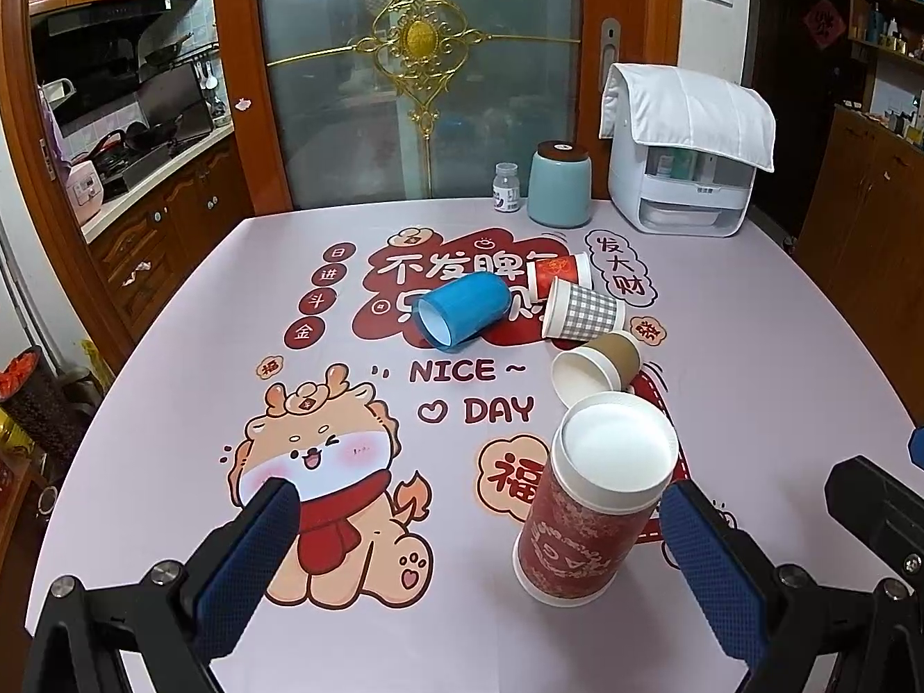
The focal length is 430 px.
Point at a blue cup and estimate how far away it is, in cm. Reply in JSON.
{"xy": [464, 311], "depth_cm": 47.3}
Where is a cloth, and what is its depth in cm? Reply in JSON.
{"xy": [694, 112], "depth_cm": 52.7}
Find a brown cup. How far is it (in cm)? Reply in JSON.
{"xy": [595, 367], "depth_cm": 39.0}
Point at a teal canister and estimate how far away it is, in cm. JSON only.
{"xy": [560, 187], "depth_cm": 65.9}
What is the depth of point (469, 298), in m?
0.481
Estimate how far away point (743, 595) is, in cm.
6.5
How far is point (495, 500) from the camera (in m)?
0.360
